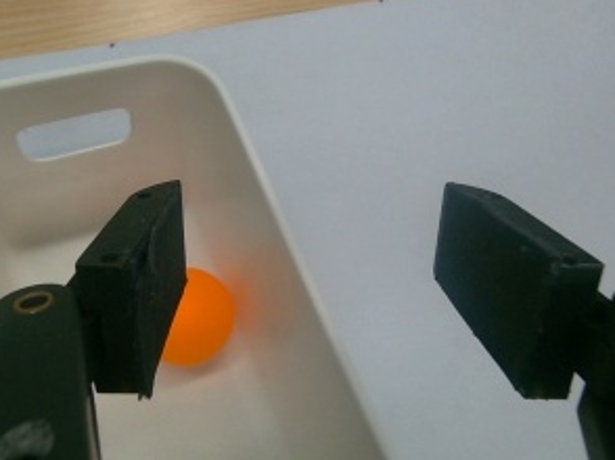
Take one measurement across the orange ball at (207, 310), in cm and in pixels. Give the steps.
Physical size ≈ 4.0 cm
Edge pixels: (191, 366), (217, 278)
Apparent size = √((217 - 191)² + (366 - 278)²) = 92 px
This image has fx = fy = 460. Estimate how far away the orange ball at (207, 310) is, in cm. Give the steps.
Distance = focal length · physical size / apparent size = 460 · 4.0 / 92 = 20.0 cm
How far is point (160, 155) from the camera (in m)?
0.197
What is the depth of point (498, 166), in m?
0.299
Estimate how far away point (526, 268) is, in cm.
7.5
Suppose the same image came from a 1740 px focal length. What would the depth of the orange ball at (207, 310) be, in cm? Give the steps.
Distance = focal length · physical size / apparent size = 1740 · 4.0 / 92 = 75.7 cm
